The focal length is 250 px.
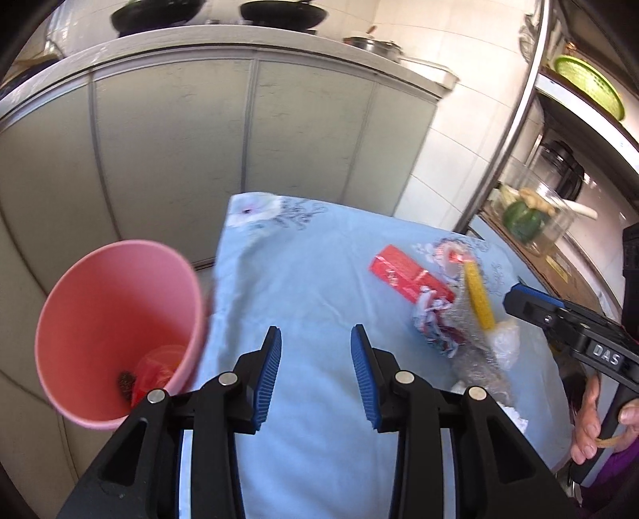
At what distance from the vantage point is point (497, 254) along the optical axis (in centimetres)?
39.4

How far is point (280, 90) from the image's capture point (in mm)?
497

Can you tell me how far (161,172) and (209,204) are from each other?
17.9cm

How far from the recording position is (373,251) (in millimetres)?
332

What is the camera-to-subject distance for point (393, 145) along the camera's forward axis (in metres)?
0.834

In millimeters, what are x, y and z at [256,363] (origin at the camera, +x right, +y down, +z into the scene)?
(-23, 35, 87)

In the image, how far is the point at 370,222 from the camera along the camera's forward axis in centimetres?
36.5

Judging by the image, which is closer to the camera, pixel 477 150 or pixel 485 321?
pixel 485 321

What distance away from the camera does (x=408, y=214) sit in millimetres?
1112

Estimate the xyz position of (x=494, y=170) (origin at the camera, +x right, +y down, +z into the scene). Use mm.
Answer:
(382, -219, 398)

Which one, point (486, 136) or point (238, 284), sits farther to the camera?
point (486, 136)

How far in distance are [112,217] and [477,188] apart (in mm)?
906

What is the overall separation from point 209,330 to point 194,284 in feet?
0.165

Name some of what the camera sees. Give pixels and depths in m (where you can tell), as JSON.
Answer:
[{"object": "red box", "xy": [407, 275], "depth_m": 0.277}, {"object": "yellow sponge", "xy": [479, 295], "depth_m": 0.224}, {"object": "silver foil bag", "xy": [474, 339], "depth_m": 0.185}, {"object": "metal rack", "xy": [515, 131]}, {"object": "crumpled wrapper", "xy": [431, 319], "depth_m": 0.217}, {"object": "light blue cloth", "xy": [319, 279], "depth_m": 0.278}]

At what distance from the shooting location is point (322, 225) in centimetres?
33.9

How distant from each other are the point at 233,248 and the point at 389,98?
0.756m

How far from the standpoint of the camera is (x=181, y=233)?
649mm

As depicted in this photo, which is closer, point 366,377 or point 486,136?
point 366,377
